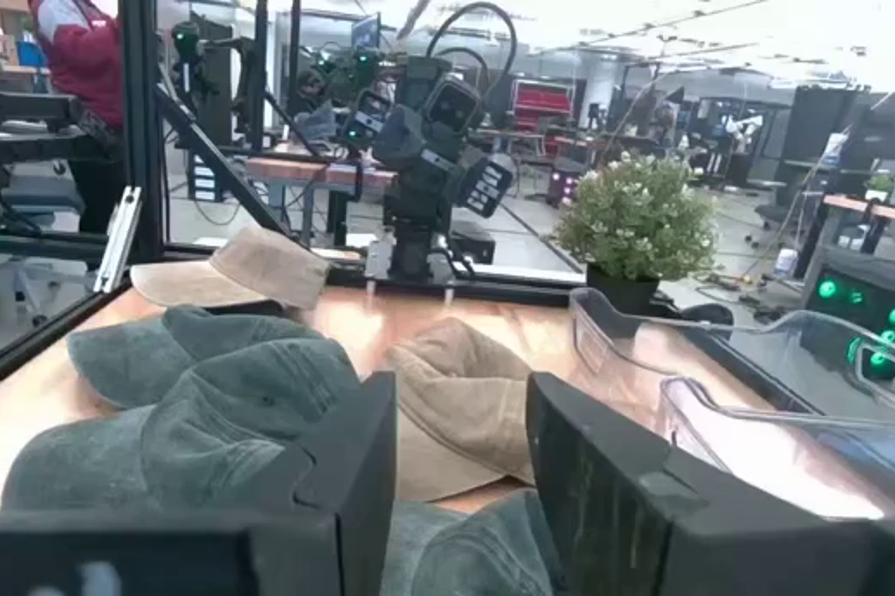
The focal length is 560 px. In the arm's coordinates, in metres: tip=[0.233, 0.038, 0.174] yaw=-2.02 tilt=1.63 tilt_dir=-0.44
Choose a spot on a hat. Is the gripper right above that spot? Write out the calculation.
Hat: pixel (459, 458)
Where the gripper would land: below the picture
Gap right in the picture ≈ 0.049 m
Gap up in the picture ≈ 0.249 m
Picture right, in the arm's axes = (cos(yaw), sin(yaw)) = (cos(-2.02), sin(-2.02)) = (-0.434, -0.901)
Picture up, in the arm's axes = (-sin(yaw), cos(yaw)) = (0.901, -0.434)
Move = gap right * picture right + gap up * picture up = 0.049 * (-0.434, -0.901) + 0.249 * (0.901, -0.434) = (0.203, -0.152) m
Goal = tip + move = (0.233, 0.038) + (0.203, -0.152) = (0.436, -0.114) m
Length of the move = sqrt(0.203^2 + (-0.152)^2) = 0.254 m
Lined up (within 0.02 m)? 0.254 >= 0.02, so no
